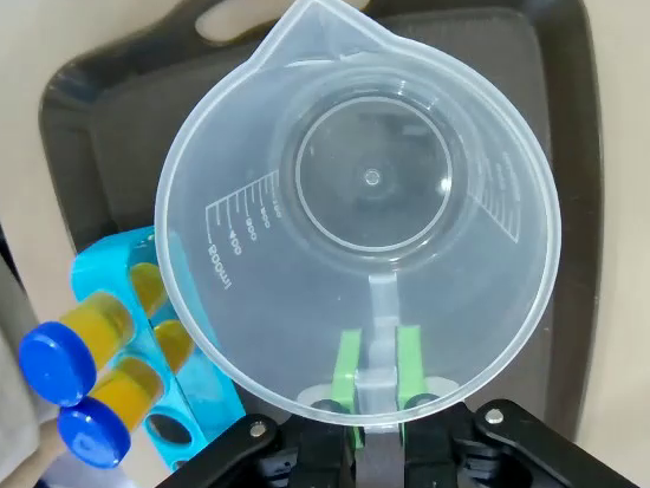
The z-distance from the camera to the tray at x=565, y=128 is 19 cm.
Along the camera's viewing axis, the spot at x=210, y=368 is 24 cm out.
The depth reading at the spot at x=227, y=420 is 25 cm.
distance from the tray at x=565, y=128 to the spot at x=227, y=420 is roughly 26 cm
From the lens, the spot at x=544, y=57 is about 18 cm away.
